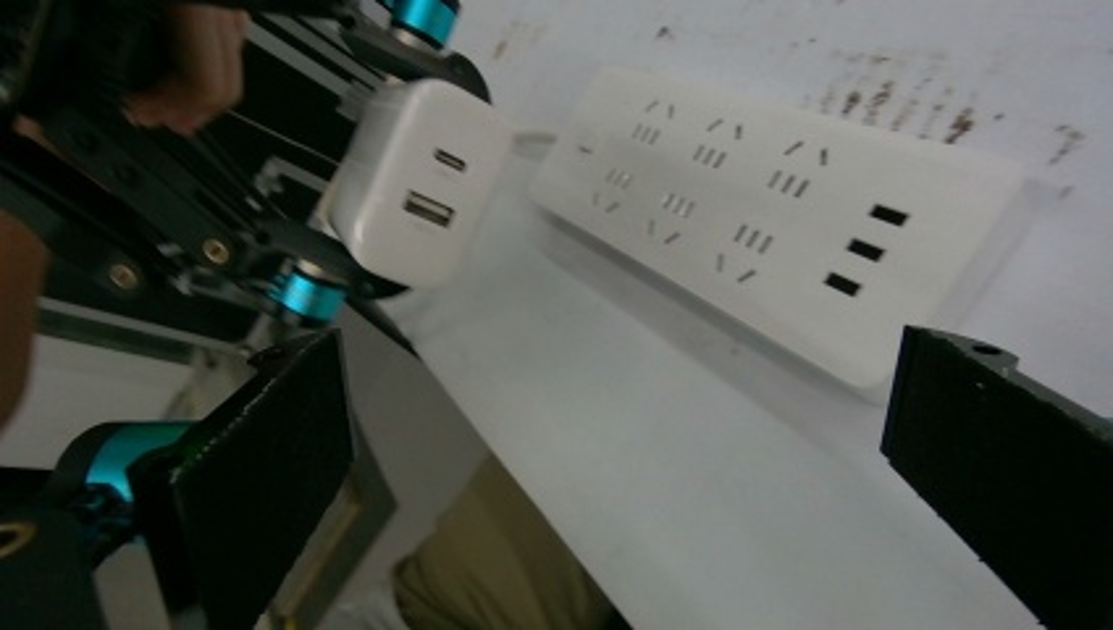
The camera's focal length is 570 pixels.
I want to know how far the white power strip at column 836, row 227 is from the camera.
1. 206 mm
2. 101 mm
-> 1.
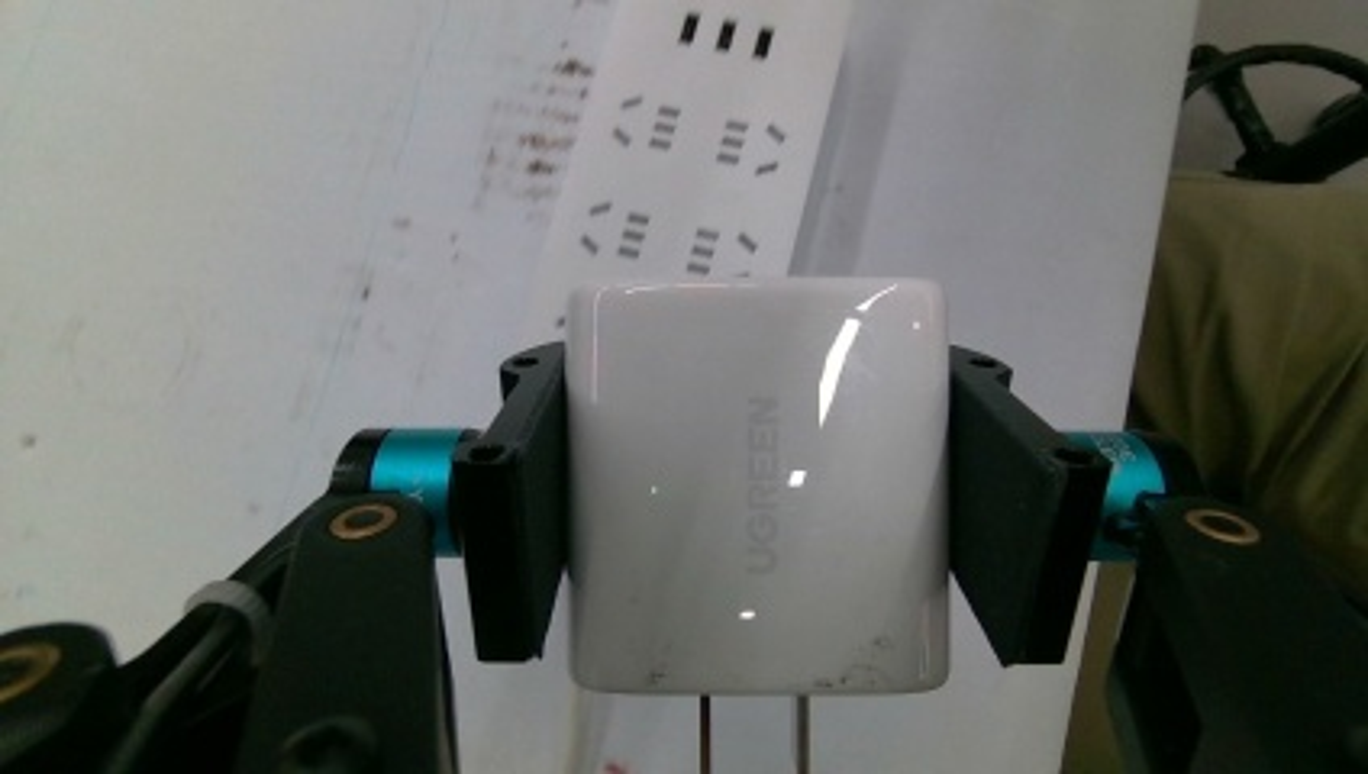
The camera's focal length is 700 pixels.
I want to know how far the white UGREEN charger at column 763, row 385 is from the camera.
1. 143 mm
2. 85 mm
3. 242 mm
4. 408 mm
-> 2.
